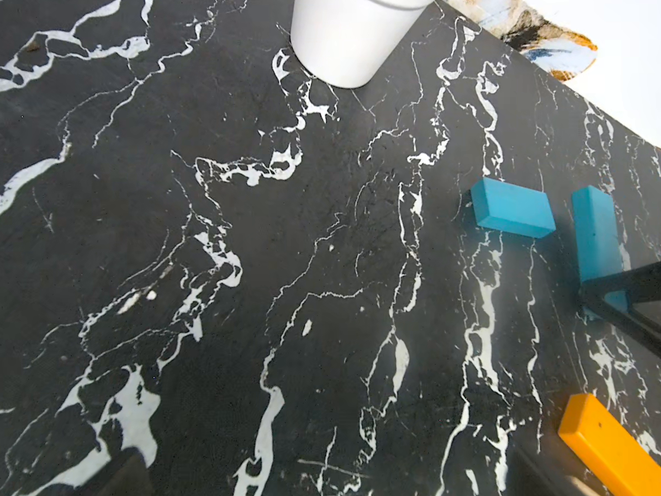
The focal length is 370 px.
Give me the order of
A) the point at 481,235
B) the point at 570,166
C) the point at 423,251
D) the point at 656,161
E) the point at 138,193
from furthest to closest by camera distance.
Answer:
the point at 656,161 → the point at 570,166 → the point at 481,235 → the point at 423,251 → the point at 138,193

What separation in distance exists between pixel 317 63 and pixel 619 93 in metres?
0.358

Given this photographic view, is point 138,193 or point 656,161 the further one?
point 656,161

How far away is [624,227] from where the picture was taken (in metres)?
0.322

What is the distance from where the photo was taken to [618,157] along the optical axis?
36.5 centimetres

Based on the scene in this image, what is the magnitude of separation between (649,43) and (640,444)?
13.79 inches

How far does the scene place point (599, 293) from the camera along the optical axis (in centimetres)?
23.8

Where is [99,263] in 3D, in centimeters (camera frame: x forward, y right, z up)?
(16.4, -10.3, -0.7)

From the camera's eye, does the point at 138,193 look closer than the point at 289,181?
Yes

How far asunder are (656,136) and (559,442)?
388mm

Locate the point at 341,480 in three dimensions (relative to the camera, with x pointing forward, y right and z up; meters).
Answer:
(0.165, 0.005, -0.098)

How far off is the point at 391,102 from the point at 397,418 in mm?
204

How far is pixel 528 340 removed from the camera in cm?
23.5

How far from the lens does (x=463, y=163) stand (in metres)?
0.280

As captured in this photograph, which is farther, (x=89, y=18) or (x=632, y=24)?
(x=632, y=24)

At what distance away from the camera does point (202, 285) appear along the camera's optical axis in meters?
0.177

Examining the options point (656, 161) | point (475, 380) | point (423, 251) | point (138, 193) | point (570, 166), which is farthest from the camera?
point (656, 161)

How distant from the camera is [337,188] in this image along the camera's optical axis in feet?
0.751

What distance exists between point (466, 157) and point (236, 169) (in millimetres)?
175

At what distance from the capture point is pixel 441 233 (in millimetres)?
244

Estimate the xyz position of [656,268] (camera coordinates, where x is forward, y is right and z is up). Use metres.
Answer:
(0.209, 0.182, -0.011)

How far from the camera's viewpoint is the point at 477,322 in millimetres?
227
